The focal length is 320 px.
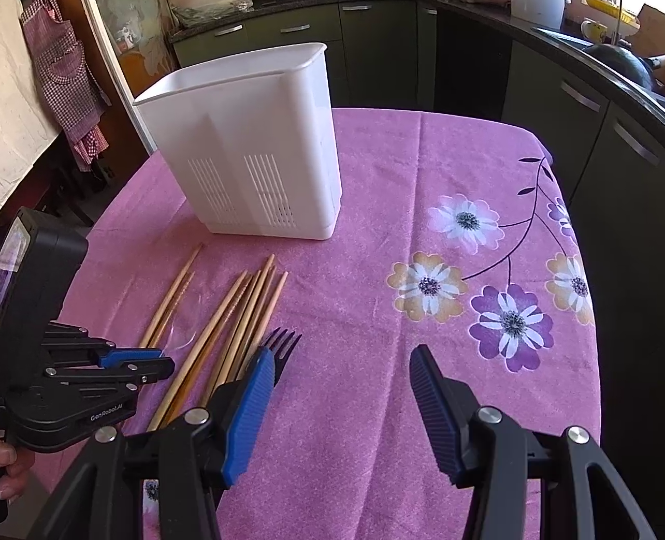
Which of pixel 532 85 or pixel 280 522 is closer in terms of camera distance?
pixel 280 522

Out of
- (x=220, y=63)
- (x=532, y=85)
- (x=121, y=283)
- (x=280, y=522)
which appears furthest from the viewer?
(x=532, y=85)

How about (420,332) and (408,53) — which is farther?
(408,53)

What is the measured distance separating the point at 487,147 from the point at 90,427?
451 millimetres

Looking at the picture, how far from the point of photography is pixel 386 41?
134.3cm

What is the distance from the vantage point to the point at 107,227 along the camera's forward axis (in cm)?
35.3

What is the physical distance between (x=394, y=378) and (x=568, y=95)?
0.74m

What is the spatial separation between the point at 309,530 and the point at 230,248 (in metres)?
0.24

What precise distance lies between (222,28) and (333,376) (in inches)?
67.02

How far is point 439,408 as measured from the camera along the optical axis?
0.08 metres

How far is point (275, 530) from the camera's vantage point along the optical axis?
0.489 feet

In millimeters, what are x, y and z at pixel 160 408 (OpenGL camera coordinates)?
(-133, -105, -203)

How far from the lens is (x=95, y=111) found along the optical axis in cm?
90.8

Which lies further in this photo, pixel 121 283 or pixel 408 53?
pixel 408 53

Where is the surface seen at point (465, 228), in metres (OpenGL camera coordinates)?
(0.120, 0.038, -0.270)

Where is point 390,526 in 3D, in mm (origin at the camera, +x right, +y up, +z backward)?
(34, -154, -144)

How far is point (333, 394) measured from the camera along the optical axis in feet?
0.66

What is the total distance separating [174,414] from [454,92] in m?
1.44

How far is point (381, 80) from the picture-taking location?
1549 mm

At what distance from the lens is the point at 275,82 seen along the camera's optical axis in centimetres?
15.8

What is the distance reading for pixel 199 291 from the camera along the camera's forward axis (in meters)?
0.27

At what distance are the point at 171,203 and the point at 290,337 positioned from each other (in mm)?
248

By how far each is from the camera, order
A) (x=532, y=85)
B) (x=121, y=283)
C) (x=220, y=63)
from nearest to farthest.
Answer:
1. (x=220, y=63)
2. (x=121, y=283)
3. (x=532, y=85)
